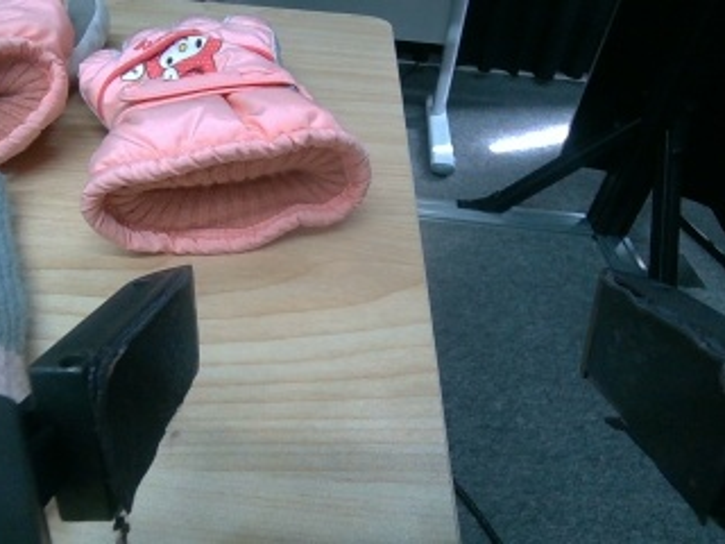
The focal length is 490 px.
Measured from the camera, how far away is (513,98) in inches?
73.01

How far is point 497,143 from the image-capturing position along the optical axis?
1564 mm

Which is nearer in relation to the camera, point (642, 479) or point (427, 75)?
point (642, 479)

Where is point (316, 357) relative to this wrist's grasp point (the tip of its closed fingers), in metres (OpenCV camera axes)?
(-0.019, 0.020, 0.042)

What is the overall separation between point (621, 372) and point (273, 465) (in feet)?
0.282

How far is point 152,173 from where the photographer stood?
0.153m

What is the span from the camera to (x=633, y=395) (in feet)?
0.272

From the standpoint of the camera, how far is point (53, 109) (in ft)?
0.659

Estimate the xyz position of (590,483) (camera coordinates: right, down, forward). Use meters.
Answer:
(0.349, 0.326, 0.769)

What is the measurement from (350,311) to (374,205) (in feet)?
0.220

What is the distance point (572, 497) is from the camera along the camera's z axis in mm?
749

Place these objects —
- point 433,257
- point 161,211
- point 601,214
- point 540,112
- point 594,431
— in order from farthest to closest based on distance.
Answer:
point 540,112 > point 601,214 > point 433,257 > point 594,431 > point 161,211

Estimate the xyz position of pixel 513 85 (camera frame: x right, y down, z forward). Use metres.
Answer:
(0.592, -0.737, 1.962)

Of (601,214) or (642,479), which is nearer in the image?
(642,479)

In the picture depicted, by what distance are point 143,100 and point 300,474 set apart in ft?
0.479

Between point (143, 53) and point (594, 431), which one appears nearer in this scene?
point (143, 53)

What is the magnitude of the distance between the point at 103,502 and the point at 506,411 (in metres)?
0.854

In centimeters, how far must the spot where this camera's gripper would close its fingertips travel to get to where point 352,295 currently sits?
6.4

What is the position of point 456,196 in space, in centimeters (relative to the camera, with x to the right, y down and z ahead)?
(24.5, -19.9, 130.7)

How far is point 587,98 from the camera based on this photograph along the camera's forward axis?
1169 mm

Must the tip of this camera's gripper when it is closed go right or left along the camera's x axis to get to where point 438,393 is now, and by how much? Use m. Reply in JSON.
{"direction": "right", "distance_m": 0.019}

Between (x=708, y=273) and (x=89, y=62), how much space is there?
1370 mm

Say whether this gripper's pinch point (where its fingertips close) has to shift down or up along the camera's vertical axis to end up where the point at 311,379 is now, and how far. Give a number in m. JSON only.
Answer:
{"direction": "down", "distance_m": 0.026}

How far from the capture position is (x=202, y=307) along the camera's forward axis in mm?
165

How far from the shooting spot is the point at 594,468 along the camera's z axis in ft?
2.594

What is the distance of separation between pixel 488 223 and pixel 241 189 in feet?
3.699

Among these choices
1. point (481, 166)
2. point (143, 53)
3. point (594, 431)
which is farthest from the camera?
point (481, 166)
